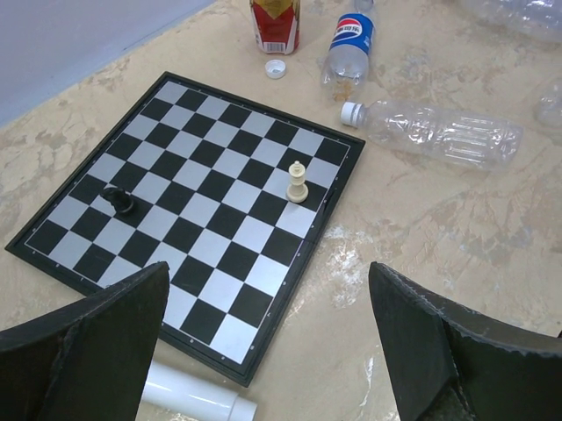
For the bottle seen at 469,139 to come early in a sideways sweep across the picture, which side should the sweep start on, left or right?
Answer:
Right
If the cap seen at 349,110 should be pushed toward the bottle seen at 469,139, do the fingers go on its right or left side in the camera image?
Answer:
Left
